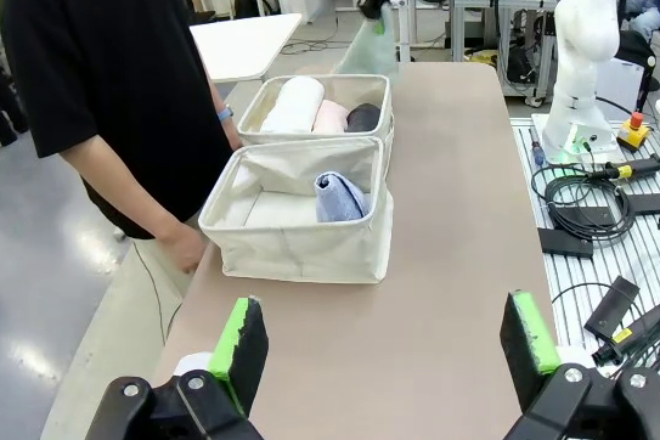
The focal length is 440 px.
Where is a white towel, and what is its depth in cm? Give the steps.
Pixel: (292, 116)
Edge pixels: (276, 101), (315, 115)
Size in pixels = sqrt((315 - 276)**2 + (115 - 101)**2) = 41 px
Actual size ~ 8.5 cm
Depth = focal length * actual size / size in pixels = 440 * 8.5 / 41 = 91.2 cm
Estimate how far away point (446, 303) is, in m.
0.649
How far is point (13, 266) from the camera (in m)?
1.926
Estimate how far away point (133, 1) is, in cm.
62.4
